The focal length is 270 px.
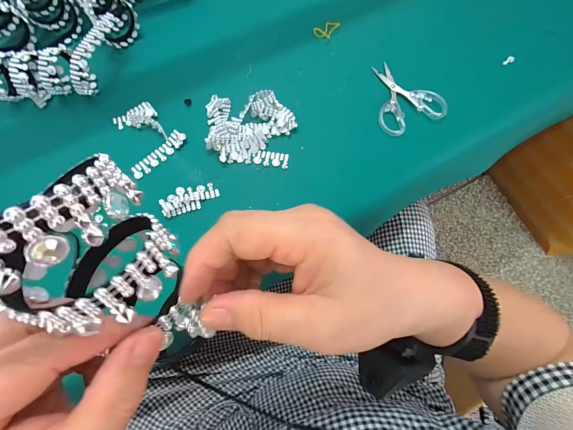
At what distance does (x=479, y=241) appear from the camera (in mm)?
1033

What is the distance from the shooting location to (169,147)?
0.344 m

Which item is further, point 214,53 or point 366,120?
point 214,53

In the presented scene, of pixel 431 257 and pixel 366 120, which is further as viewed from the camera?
pixel 431 257

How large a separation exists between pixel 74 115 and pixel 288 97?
0.287 metres

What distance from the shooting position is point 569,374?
0.182 metres

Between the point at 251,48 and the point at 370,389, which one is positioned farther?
the point at 251,48

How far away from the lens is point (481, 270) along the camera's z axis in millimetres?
992

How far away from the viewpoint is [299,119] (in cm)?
36.2

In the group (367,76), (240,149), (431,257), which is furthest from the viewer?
(431,257)

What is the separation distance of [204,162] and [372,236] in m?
0.283

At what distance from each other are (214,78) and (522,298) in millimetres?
423

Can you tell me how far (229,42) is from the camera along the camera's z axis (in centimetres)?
40.1

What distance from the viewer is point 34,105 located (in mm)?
366

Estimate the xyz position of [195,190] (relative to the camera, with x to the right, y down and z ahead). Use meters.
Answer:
(-0.108, -0.029, 0.323)

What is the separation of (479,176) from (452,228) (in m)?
0.277

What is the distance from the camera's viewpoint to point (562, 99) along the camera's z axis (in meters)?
0.392

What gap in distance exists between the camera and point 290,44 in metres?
0.400

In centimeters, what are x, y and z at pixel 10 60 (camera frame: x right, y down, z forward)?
(-32.3, -18.0, 31.6)

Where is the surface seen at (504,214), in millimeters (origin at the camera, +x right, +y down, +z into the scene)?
(866, -4, 1071)

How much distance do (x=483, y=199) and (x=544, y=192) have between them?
0.610 ft

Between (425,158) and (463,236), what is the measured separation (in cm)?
86.0

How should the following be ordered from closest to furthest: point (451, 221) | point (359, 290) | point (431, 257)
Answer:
point (359, 290) → point (431, 257) → point (451, 221)
